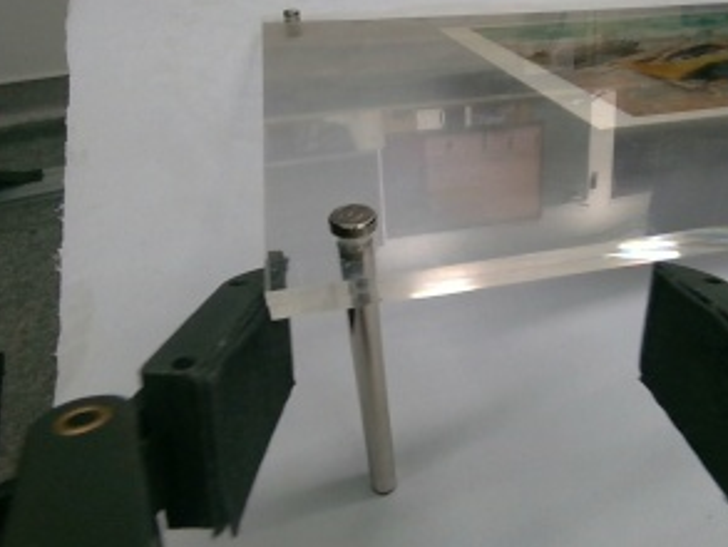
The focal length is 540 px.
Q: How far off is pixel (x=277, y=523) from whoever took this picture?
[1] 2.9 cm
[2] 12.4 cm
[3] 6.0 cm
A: [2]
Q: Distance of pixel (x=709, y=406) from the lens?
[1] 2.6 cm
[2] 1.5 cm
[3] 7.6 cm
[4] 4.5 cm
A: [3]
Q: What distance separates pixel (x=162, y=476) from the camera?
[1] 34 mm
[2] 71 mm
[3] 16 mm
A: [2]
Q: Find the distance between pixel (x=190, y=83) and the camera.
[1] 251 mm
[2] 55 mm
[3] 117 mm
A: [1]
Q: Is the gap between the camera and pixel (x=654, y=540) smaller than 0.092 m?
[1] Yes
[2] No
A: [2]
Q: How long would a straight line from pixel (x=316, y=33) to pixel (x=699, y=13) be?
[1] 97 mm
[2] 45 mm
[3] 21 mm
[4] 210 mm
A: [4]
